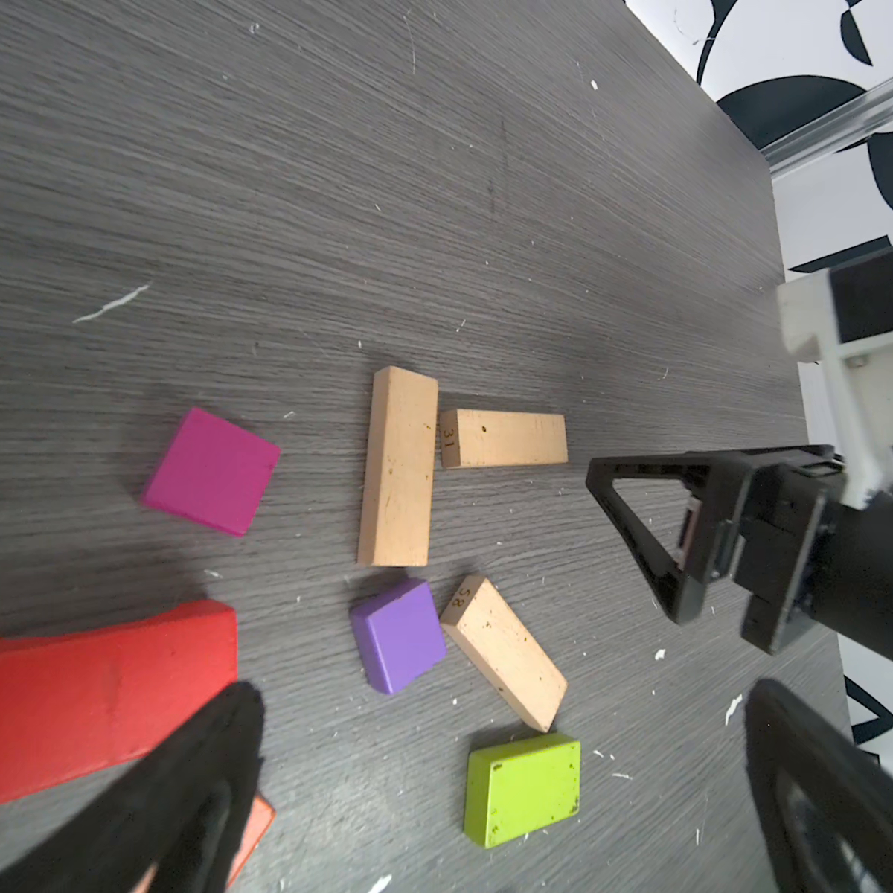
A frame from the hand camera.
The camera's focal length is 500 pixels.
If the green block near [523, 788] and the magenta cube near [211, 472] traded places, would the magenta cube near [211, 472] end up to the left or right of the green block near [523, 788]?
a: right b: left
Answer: a
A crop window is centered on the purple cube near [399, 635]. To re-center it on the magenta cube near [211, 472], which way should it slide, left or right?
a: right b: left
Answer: b
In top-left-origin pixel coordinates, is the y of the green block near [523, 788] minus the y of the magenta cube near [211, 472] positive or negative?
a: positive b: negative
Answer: a
